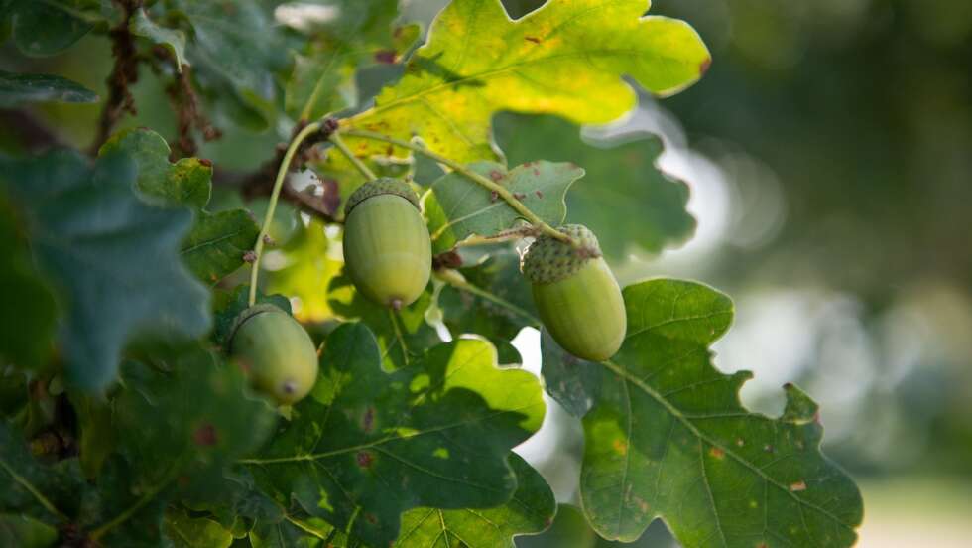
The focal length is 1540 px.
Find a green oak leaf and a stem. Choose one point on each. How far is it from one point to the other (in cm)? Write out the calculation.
Green oak leaf: pixel (607, 183), depth ~ 42.5 cm
Stem: pixel (468, 174), depth ~ 30.2 cm
Offset across the image ~ 3.7 cm
Depth offset = 42.5 - 30.2 = 12.3 cm
Total distance = sqrt(offset across the image**2 + depth offset**2) = sqrt(3.7**2 + 12.3**2) = 12.8 cm
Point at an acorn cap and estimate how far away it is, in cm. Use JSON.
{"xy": [559, 255], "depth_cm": 29.3}
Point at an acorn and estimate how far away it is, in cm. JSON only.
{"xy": [576, 294], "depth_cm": 29.1}
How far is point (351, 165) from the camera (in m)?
0.337
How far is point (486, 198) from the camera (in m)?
0.302
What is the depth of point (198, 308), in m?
0.232
